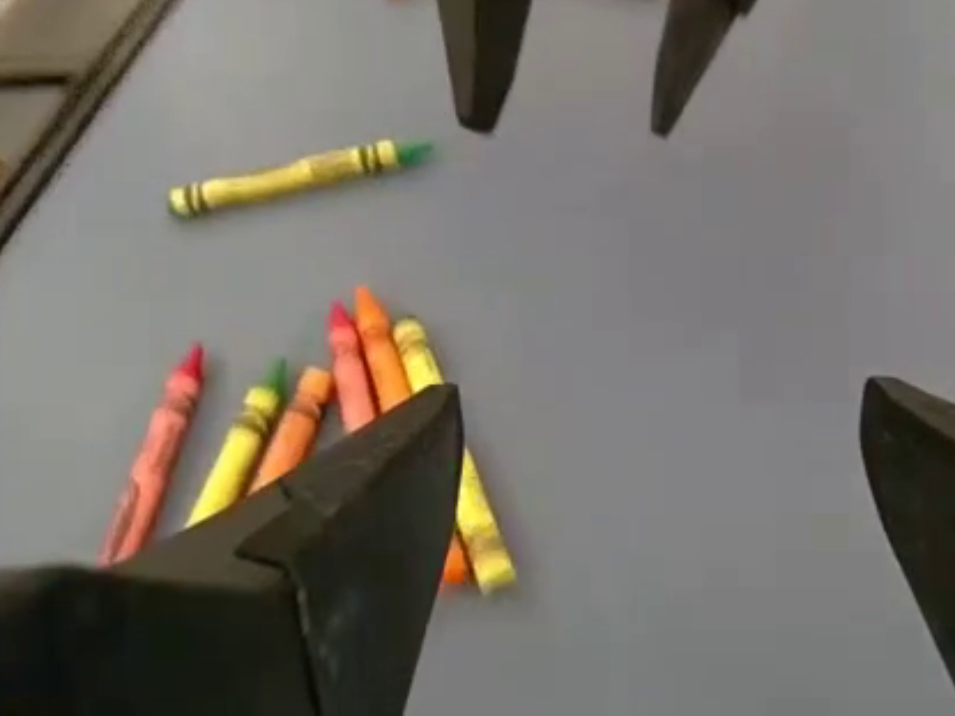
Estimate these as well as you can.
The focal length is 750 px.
- To get to the yellow-green crayon at x=373, y=160, what vertical direction in the photo does the orange crayon at x=293, y=440 need to move in?
- up
- For the yellow-green crayon at x=373, y=160 to reach the red crayon at x=143, y=493, which vertical direction in the image does it need to move?
- down
- Keeping the gripper still, would the yellow-green crayon at x=373, y=160 need to go left to be in line with it?
- no
- To come in line with the gripper, should the red crayon at x=143, y=493 be moved right or left in this photo?
- right
- moving the gripper 2 inches forward: do the fingertips end up short of the orange crayon at x=293, y=440?
- yes
- The yellow-green crayon at x=373, y=160 is the goal; which way does the yellow crayon at x=491, y=562 move relative to the camera: farther or closer?
- farther
- As pictured, is the orange crayon at x=293, y=440 to the left or the right of the gripper fingers?
- left
